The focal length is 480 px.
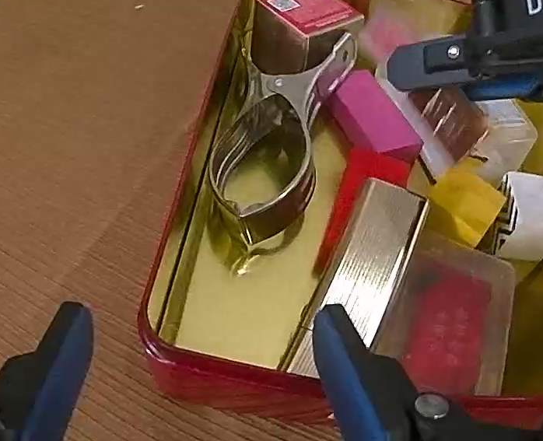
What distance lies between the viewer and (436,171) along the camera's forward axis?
225 millimetres

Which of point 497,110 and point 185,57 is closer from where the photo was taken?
point 497,110

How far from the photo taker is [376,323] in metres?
0.159

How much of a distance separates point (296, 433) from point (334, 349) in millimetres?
81

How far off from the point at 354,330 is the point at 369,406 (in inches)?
0.95

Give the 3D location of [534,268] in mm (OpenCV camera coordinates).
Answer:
(129, 25, 207)

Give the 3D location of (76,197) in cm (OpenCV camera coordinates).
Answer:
(-9.3, -1.0, 21.6)

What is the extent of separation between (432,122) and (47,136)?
0.657ft

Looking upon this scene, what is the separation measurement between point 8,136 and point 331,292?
194 mm

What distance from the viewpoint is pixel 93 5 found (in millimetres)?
313

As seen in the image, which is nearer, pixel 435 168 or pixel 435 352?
pixel 435 352

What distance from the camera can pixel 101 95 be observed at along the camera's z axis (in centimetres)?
25.7

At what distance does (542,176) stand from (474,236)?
0.182 feet

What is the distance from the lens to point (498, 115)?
0.713 feet

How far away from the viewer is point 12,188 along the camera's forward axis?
0.709 ft

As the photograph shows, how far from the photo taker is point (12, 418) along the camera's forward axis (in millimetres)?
69

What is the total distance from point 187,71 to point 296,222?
4.80 inches

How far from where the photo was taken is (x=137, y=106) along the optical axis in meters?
0.253

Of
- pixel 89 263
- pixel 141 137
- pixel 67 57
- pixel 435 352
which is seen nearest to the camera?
pixel 435 352

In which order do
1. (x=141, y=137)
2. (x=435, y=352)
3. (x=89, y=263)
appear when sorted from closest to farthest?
1. (x=435, y=352)
2. (x=89, y=263)
3. (x=141, y=137)

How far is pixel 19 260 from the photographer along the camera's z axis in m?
0.194

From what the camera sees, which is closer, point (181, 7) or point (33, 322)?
point (33, 322)

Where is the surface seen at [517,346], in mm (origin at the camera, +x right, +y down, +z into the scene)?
(109, 56, 186)
